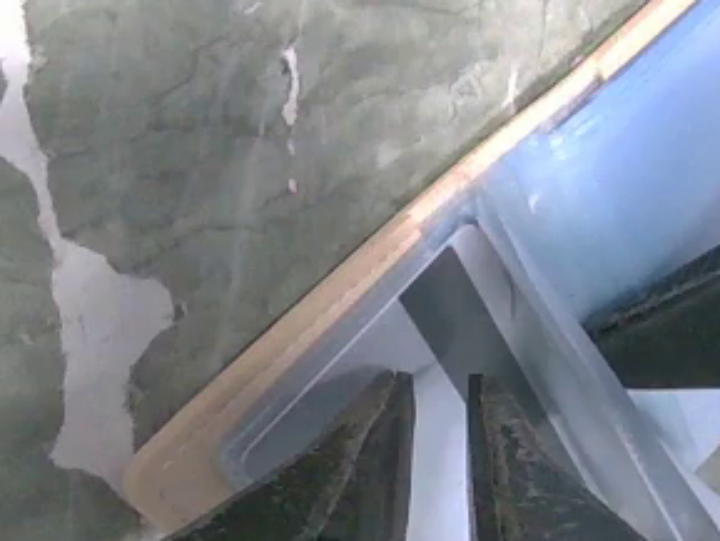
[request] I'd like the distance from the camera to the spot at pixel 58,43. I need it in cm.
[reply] 12.1 centimeters
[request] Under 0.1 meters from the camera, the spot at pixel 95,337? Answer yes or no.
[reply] no
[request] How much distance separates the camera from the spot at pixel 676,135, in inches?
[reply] 7.4 inches
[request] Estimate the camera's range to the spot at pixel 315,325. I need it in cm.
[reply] 15.4 centimeters
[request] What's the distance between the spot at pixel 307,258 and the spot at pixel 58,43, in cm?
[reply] 4.7 centimeters
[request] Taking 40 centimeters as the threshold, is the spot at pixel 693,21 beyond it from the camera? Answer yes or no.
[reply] no
